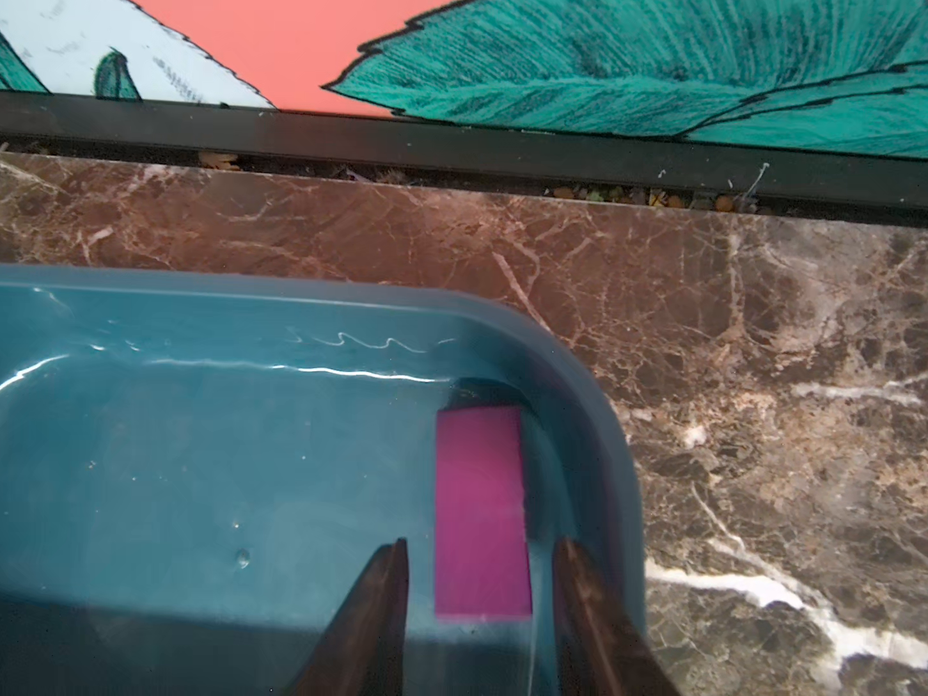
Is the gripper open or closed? The gripper is open.
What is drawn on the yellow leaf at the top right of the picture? The leaf at the top right is green, not yellow, and it has dark lines drawn on it.
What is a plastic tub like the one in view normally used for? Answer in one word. Storage
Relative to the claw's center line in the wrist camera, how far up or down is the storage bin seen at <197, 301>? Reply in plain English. Roughly 42 mm up.
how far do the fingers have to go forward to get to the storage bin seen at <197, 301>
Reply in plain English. Approximately 39 mm.
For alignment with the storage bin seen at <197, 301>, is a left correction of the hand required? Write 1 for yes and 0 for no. 1
